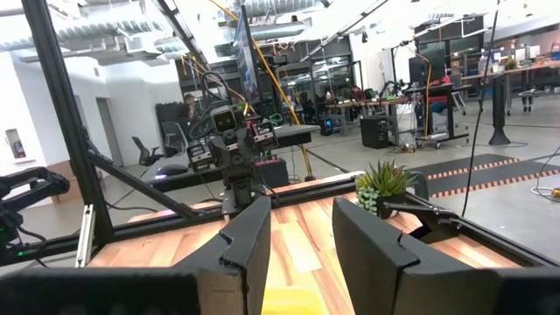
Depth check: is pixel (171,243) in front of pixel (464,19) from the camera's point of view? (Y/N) Y
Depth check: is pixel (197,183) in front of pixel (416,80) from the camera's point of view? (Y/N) Y
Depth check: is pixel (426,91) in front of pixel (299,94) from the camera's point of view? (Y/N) Y
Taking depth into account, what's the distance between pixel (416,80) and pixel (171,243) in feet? Approx. 14.3 ft
